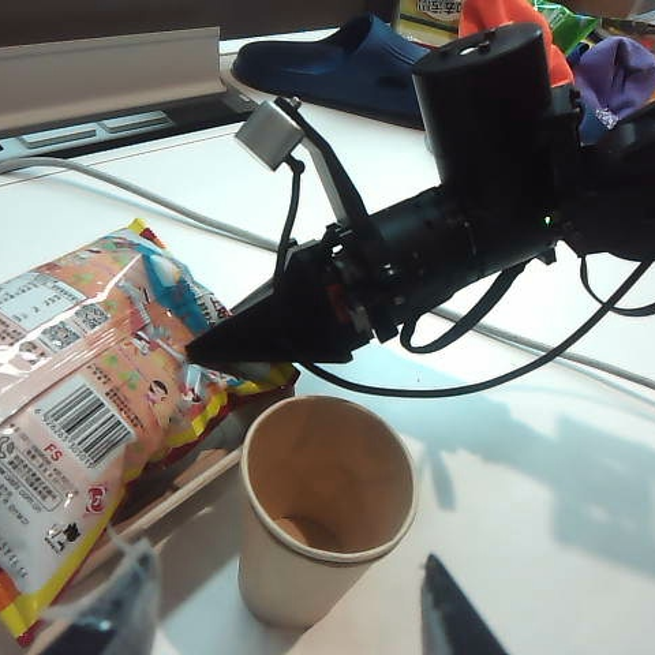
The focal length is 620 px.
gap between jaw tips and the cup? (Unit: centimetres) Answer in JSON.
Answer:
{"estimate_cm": 21.4}
